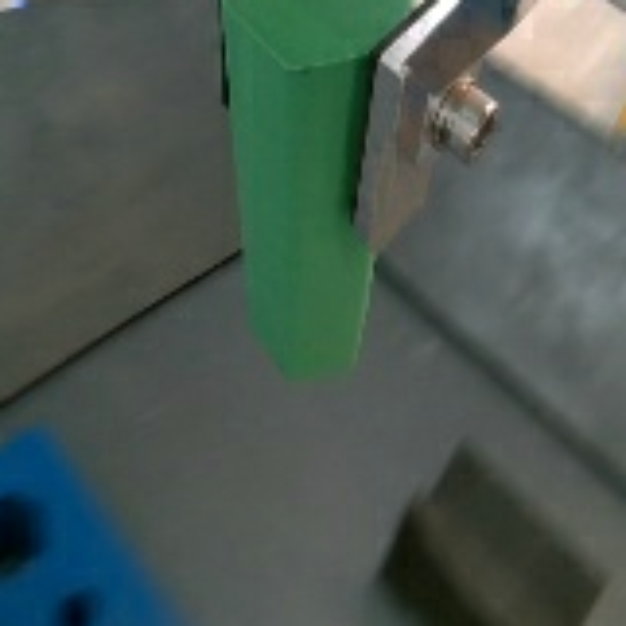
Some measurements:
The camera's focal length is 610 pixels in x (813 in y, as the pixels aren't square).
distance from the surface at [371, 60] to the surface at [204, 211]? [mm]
I'd say 469 millimetres.
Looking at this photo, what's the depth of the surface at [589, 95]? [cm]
Maybe 66.7 centimetres.
